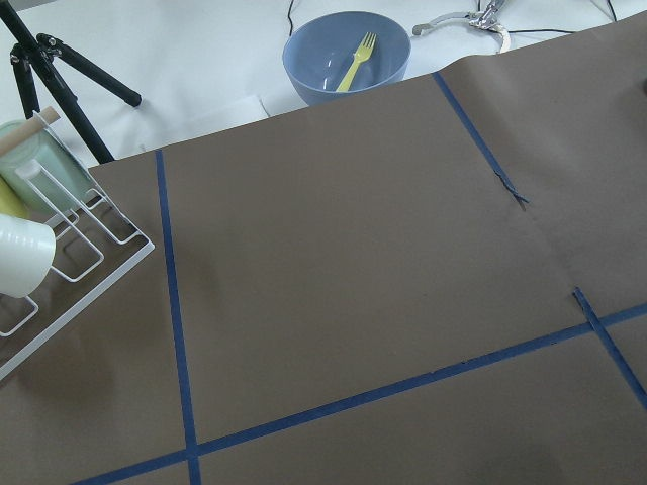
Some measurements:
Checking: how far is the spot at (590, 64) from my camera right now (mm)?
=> 634 millimetres.
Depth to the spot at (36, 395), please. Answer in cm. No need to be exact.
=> 47 centimetres.
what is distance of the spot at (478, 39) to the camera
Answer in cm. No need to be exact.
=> 84 centimetres.
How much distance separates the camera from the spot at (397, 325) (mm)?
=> 472 millimetres.
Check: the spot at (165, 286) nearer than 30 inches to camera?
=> Yes.
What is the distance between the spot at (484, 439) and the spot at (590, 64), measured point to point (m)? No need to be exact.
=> 0.52 metres.
